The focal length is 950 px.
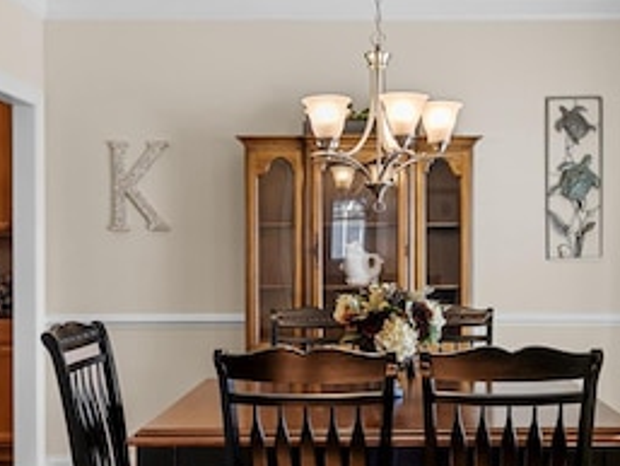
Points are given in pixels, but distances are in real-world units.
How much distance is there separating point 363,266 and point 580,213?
132 centimetres

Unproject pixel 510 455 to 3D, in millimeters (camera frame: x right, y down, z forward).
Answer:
(502, 554, 2341)

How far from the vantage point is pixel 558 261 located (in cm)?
514

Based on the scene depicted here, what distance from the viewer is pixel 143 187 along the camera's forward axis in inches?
207

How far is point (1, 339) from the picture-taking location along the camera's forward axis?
18.9 ft

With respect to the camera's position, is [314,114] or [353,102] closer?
[314,114]

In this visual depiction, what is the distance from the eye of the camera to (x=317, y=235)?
485 centimetres

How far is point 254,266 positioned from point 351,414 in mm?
2106

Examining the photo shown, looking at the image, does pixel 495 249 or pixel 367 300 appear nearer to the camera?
pixel 367 300

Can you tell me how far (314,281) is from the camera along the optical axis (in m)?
4.85

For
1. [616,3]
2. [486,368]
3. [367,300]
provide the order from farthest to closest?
[616,3] > [367,300] > [486,368]

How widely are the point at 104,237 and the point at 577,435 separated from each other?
3440mm

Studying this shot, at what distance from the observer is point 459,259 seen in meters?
4.88

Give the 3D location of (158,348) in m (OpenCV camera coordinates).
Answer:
(-0.83, 0.64, 5.28)

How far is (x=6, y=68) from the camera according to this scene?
4785 mm

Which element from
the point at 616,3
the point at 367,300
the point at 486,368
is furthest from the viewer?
the point at 616,3

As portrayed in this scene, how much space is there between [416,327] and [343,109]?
0.78 m

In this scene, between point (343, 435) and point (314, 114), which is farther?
point (314, 114)

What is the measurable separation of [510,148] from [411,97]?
2.17 metres

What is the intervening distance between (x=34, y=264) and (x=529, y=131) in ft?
9.10

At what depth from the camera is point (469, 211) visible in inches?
192

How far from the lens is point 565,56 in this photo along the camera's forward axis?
512 cm

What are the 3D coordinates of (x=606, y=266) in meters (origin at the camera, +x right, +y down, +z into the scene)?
(1.64, 0.19, 5.11)
